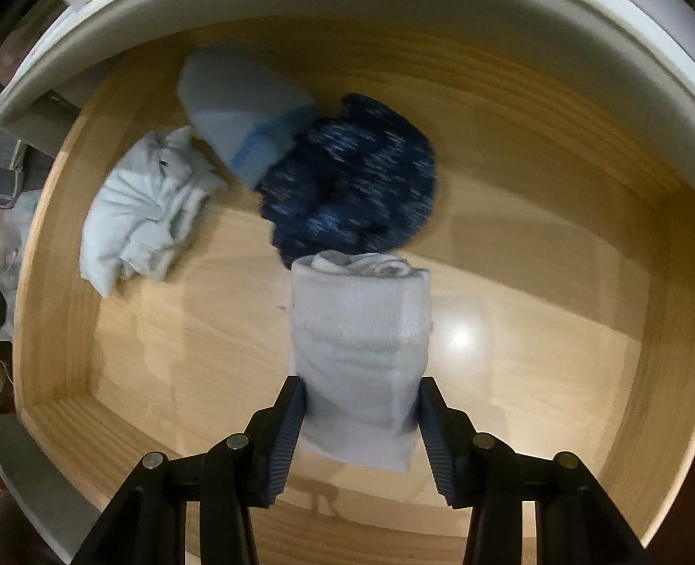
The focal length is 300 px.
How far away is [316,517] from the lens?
0.13 meters

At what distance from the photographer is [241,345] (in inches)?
5.79

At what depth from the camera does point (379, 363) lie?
3.57 inches

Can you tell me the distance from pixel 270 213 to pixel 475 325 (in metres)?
0.11

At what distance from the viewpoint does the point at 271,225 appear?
0.503 ft

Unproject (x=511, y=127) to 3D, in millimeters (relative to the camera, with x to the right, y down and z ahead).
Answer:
(101, -100, 150)

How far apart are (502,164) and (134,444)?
0.29 meters

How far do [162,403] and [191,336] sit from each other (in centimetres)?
4.9

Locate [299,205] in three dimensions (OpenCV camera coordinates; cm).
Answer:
(-2.1, -3.4, 12.8)

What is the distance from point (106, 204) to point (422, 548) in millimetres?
282

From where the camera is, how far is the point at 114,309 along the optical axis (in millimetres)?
156

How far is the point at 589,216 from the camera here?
0.455ft

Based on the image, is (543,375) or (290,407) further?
(543,375)

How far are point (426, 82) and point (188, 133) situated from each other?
0.485 ft

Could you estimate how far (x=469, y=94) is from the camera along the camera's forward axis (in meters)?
0.15

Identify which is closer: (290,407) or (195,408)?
(290,407)

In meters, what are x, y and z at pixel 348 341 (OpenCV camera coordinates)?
(0.000, 0.018, 0.092)

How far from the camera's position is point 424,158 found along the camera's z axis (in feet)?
0.41

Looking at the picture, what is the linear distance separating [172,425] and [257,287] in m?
0.10

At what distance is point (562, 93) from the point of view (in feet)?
0.49
